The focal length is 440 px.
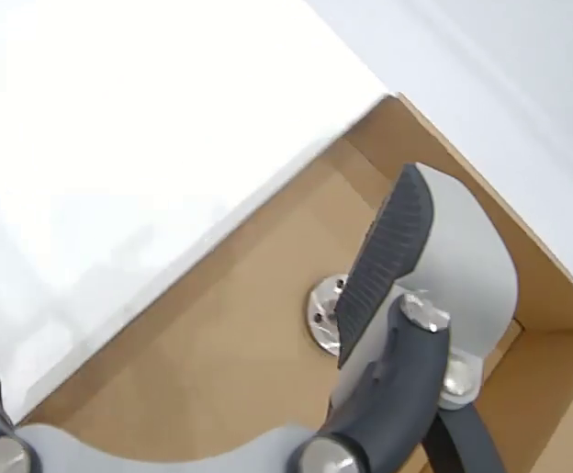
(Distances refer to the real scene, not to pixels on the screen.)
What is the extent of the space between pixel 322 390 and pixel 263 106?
199mm

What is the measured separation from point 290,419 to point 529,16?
1.417 m

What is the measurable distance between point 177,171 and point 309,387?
0.538 feet

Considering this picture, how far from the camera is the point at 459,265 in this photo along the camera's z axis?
92 mm

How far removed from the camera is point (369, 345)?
0.283 feet

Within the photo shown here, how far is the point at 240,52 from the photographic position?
0.335 m

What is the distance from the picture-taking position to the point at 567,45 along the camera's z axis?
1.320 meters

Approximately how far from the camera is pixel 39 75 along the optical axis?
0.905ft

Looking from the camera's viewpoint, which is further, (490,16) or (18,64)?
(490,16)

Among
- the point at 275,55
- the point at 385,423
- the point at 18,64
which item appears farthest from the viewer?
the point at 275,55

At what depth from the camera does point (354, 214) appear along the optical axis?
343 millimetres

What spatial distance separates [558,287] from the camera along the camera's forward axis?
0.320 metres

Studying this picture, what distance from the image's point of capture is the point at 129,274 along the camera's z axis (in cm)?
28.2

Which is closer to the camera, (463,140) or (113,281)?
(113,281)

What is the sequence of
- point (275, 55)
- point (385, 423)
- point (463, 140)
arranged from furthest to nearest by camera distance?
1. point (463, 140)
2. point (275, 55)
3. point (385, 423)

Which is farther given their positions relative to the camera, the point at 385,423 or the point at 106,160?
the point at 106,160

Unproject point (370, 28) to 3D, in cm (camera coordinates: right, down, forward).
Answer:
(22.3, -52.5, 112.7)

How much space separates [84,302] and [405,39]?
1127 millimetres

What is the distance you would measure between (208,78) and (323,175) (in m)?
0.114

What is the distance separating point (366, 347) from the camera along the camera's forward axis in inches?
3.42

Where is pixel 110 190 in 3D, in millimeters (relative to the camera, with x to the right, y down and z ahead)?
(-119, -27, 284)

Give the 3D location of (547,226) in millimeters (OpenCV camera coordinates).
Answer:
(605, -26, 1179)

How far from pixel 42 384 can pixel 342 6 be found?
1.132 meters
